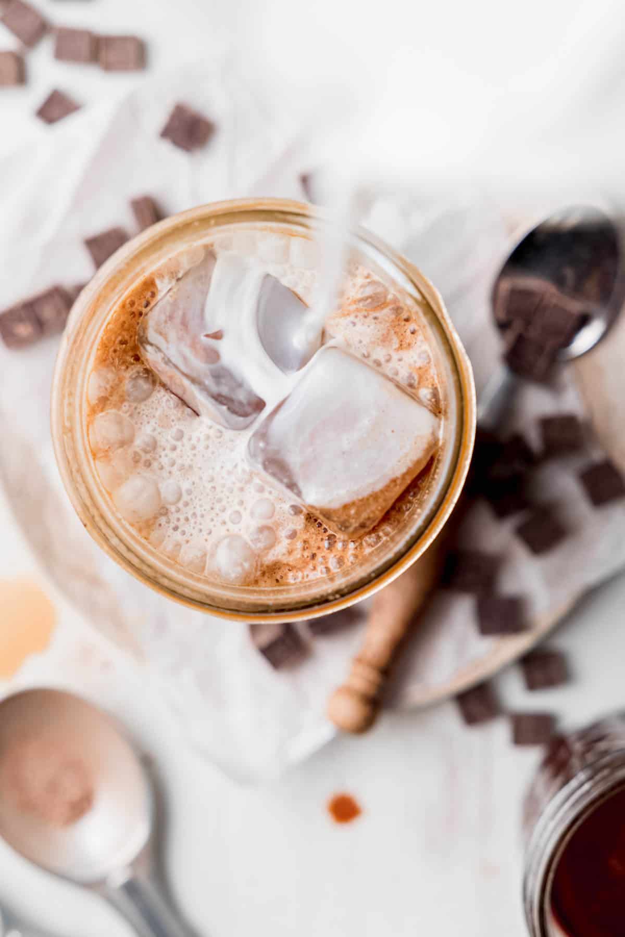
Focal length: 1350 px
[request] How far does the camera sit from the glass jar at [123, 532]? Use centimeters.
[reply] 25.9
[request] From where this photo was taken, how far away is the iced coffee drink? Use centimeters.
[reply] 25.3
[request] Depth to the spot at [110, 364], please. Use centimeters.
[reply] 26.2
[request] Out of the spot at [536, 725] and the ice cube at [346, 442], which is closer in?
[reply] ice cube at [346, 442]
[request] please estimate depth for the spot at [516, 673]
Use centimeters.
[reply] 32.0
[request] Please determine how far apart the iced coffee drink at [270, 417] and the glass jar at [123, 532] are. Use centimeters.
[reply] 3.6
